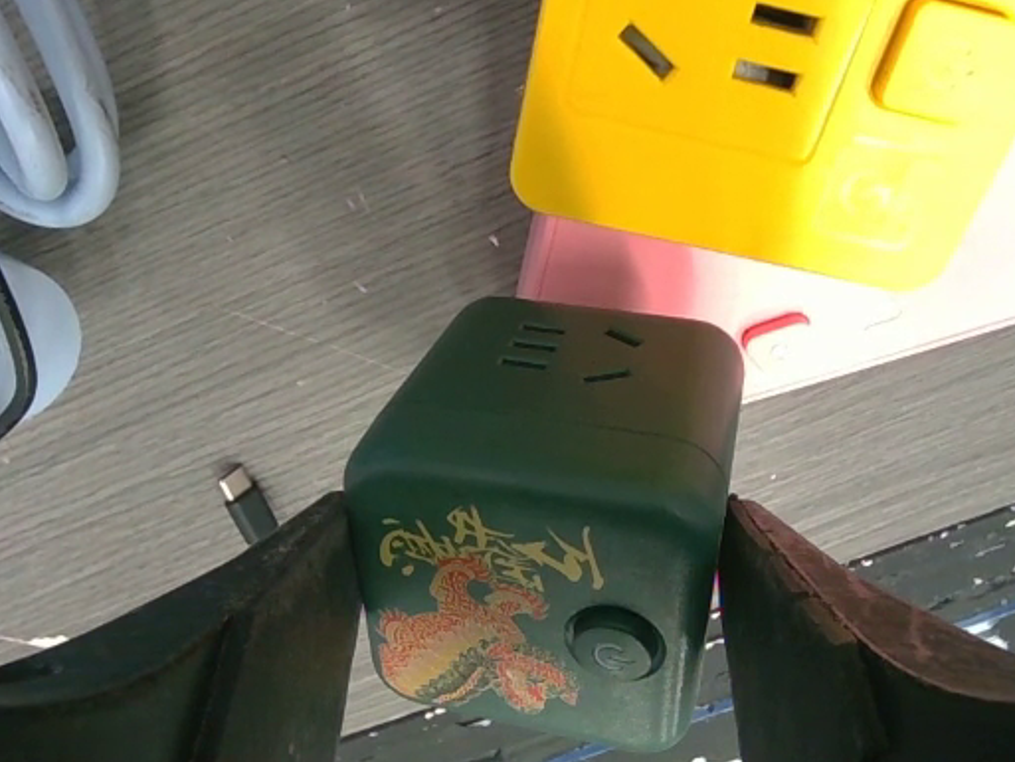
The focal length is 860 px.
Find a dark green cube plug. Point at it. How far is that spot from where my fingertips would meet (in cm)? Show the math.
Where the fingertips would meet: at (535, 514), depth ≈ 14.9 cm
Dark green cube plug: at (541, 460), depth ≈ 12.0 cm
Ahead = object depth - fingertip depth = 12.0 - 14.9 = -2.9 cm
Right of the fingertips ≈ 0.1 cm
Down from the fingertips ≈ -1.1 cm
Total distance = √(ahead² + right² + down²) = √((-2.9)² + 0.1² + (-1.1)²) = 3.1 cm
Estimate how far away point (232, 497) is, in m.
0.237
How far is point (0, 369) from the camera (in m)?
0.167
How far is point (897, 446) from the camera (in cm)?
27.4
